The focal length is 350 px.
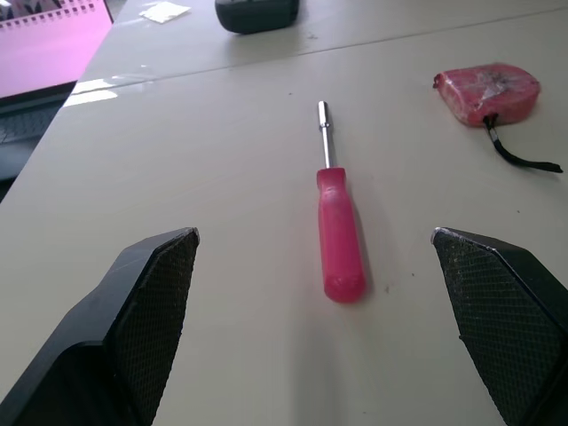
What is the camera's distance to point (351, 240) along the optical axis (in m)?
0.174

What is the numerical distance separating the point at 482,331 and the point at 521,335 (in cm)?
1.3

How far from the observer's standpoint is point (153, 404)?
0.228ft

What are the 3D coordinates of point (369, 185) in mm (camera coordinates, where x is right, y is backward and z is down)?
(54, -221, -17)

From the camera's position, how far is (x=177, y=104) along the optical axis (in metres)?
0.329

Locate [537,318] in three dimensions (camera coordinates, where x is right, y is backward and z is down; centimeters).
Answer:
(4.5, -6.2, 1.9)

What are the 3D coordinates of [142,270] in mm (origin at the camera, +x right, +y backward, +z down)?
(-28, -69, 11)

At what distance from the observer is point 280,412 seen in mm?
144

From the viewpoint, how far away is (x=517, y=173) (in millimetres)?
211

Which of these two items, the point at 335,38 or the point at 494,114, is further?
the point at 335,38

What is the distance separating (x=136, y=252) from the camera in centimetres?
7.5

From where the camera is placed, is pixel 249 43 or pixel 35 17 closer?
pixel 249 43

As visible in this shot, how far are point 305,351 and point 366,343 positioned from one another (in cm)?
2.8

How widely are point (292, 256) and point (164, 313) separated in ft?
0.401

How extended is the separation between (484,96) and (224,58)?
0.868ft

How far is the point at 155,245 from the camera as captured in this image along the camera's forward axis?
0.079 metres

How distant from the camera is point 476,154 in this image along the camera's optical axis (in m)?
0.227

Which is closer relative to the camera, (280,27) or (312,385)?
(312,385)

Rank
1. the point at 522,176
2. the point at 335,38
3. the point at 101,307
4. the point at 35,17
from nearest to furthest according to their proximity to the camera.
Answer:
1. the point at 101,307
2. the point at 522,176
3. the point at 335,38
4. the point at 35,17

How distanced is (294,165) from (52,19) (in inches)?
31.27

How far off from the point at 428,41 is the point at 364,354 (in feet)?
1.027

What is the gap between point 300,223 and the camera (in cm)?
20.7

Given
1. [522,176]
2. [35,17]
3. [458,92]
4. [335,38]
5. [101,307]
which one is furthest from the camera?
[35,17]
